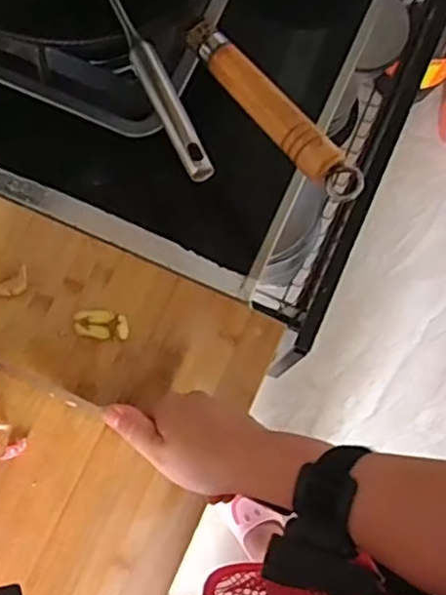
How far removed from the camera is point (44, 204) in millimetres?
627

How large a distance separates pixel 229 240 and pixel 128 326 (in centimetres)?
17.1

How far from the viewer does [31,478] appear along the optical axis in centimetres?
53.8

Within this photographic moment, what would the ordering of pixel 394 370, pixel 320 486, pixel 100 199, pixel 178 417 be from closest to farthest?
pixel 320 486, pixel 178 417, pixel 100 199, pixel 394 370

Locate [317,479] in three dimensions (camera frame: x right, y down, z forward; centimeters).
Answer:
(5.8, 11.3, 39.9)

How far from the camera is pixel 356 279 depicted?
57.27 inches

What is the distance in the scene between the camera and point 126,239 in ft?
2.046

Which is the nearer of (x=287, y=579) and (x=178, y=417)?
(x=287, y=579)

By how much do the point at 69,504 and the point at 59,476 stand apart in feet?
0.084

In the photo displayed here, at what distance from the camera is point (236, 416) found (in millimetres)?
459

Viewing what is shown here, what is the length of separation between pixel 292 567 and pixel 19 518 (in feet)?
0.816

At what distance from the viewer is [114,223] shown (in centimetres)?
62.5

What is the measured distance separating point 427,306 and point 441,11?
0.711 metres

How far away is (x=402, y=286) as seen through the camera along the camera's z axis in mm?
1499

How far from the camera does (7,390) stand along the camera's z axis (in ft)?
1.821

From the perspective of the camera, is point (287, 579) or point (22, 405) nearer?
point (287, 579)

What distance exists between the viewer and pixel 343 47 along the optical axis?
714 mm

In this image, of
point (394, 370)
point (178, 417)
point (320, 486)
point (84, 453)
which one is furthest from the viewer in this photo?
point (394, 370)

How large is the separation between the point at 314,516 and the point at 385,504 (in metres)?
0.044

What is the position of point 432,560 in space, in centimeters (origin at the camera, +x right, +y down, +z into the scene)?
(11.9, 15.0, 37.0)

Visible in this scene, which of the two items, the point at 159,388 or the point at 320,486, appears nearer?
the point at 320,486

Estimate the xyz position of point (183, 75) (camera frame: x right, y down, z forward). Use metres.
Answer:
(-0.040, -0.219, 0.660)

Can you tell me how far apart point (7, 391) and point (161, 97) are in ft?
0.916
